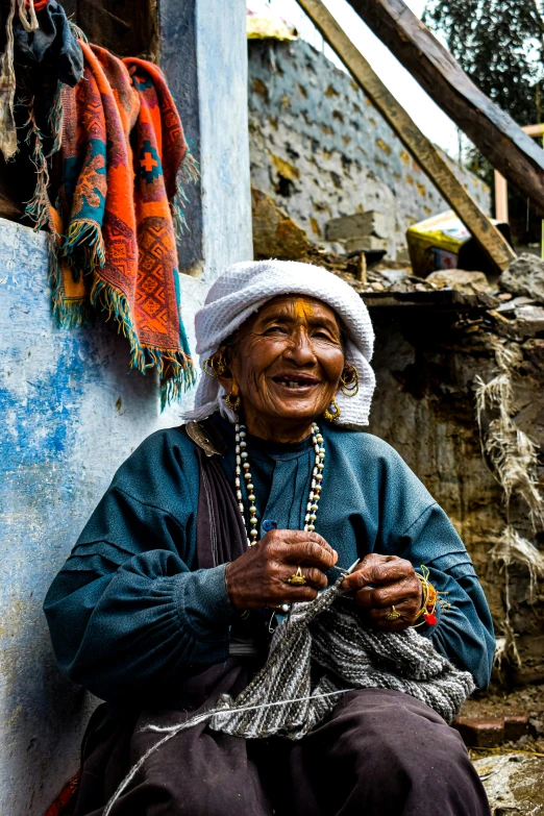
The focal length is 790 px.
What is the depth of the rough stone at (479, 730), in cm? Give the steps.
Edge pixels: (454, 726), (504, 726)
True size: about 22.4 cm
Size in pixels = 504 - 454 = 50 px
Distance = focal length * true size / size in pixels = 790 * 22.4 / 50 = 353.9 cm
